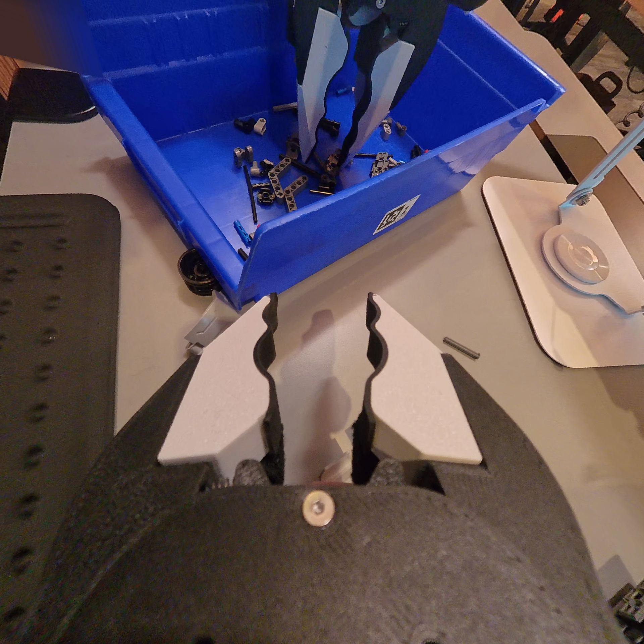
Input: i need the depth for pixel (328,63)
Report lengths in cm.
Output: approximately 18.7 centimetres
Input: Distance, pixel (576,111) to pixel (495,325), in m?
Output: approximately 0.443 metres
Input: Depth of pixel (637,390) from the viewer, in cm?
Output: approximately 24.8 centimetres
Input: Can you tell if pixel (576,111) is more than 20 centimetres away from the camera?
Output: yes
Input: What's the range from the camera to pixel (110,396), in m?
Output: approximately 0.164 metres
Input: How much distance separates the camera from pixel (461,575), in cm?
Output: approximately 4.2 centimetres
